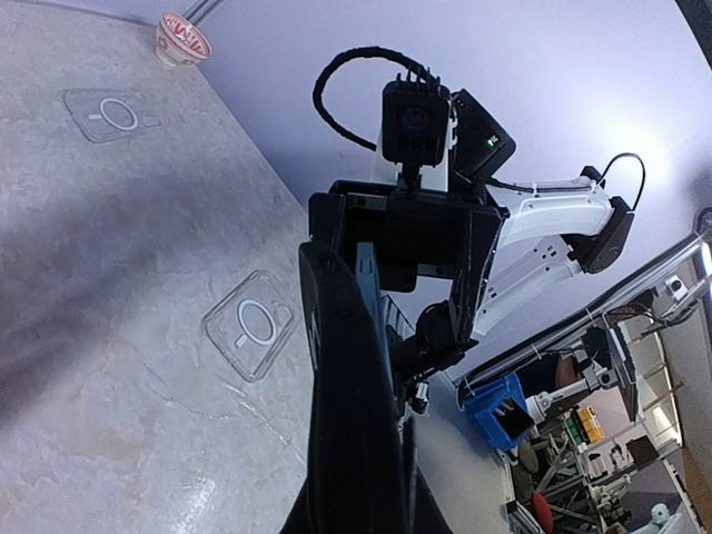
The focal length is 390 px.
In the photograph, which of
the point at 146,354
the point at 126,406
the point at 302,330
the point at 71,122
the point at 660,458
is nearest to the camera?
the point at 126,406

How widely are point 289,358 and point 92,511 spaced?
28.2 centimetres

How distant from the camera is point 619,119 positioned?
24.54 inches

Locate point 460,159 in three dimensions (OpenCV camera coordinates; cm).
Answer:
(8.3, -8.7, 30.3)

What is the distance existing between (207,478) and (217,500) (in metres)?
0.02

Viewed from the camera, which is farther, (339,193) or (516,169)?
(516,169)

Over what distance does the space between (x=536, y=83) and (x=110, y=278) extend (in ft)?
2.42

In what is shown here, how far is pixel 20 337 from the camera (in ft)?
0.60

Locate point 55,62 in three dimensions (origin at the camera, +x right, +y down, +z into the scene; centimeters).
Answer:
(-34.5, -23.3, 31.1)

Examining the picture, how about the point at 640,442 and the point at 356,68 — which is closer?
the point at 356,68

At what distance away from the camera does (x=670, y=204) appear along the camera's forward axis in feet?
2.15

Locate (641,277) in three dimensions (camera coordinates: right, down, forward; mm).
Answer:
(630, 22, 716)

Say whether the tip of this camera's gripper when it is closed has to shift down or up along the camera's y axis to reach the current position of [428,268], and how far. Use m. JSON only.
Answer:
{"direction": "up", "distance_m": 0.050}

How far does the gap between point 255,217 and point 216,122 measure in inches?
7.73

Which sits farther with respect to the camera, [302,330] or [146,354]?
[302,330]

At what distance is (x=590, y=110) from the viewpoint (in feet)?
2.07

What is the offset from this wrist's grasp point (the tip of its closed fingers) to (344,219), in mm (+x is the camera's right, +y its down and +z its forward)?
(-9, -80, 143)

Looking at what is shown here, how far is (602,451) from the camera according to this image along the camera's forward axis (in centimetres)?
305.1

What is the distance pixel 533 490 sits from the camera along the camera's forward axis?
117.50 inches

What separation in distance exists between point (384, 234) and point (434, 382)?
601 mm

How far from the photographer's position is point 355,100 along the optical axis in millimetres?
702

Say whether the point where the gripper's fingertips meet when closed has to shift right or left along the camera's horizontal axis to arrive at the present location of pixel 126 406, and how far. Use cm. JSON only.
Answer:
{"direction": "left", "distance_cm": 16.3}

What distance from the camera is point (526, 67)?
62.6 cm

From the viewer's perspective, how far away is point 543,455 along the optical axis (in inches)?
127.62

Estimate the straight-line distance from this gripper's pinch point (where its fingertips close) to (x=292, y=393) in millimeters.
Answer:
324

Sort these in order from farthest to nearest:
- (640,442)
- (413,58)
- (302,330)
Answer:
(640,442), (413,58), (302,330)

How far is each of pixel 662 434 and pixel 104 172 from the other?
5.39m
